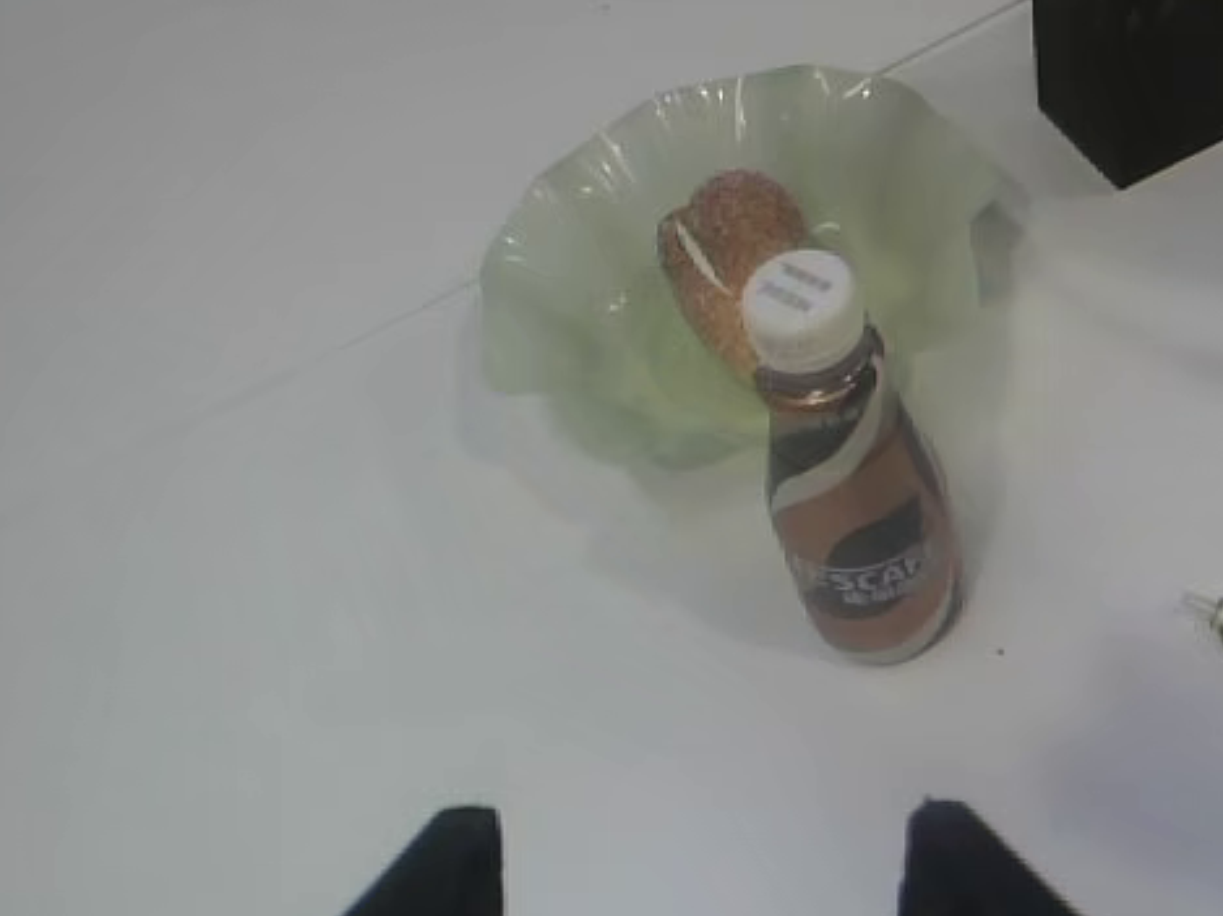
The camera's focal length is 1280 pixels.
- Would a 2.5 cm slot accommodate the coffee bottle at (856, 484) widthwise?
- no
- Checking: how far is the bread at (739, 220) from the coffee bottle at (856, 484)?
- Close to 17.6 cm.
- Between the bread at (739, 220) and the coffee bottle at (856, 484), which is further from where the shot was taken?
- I think the bread.
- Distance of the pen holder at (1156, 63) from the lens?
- I'd estimate 50.6 cm.
